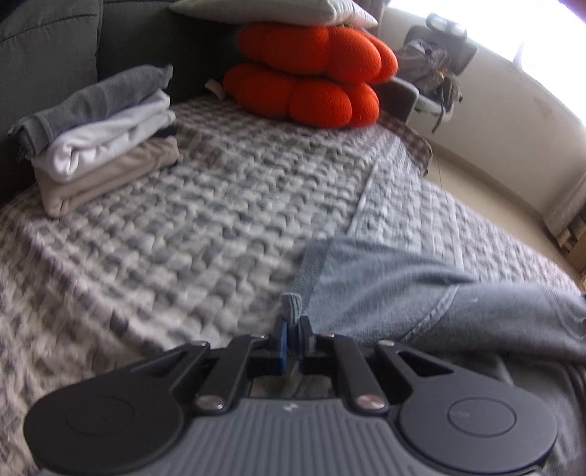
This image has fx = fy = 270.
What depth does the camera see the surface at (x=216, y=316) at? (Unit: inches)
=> 7.6 in
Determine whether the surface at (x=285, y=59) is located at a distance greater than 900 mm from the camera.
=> no
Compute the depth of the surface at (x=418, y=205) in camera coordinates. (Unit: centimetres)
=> 33.1 cm
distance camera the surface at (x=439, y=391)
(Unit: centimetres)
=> 6.0 cm
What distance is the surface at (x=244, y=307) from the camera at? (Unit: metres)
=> 0.202 m
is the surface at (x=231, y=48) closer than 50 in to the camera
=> yes
